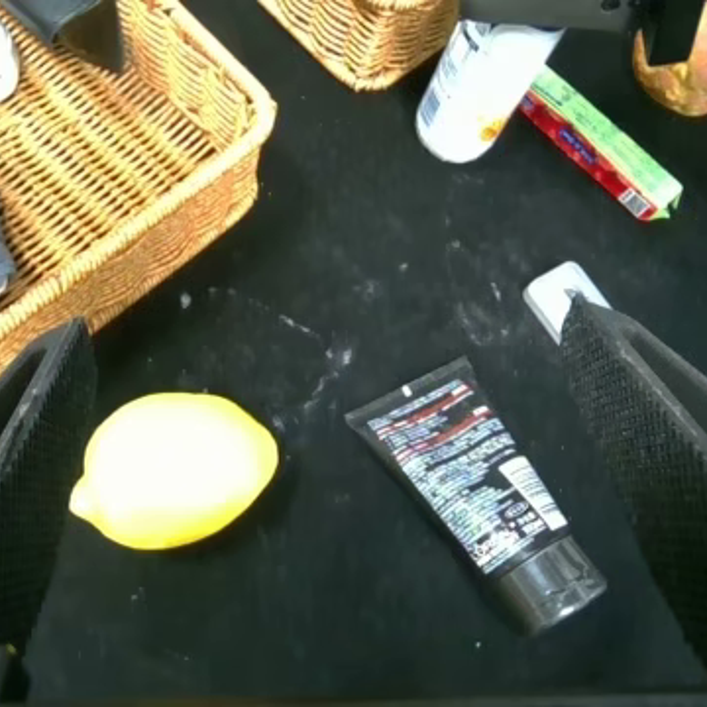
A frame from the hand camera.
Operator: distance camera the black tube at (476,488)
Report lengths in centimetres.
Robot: 29.4
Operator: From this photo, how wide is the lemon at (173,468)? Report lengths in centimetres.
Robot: 6.8
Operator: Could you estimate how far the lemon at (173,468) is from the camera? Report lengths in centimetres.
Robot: 25.5
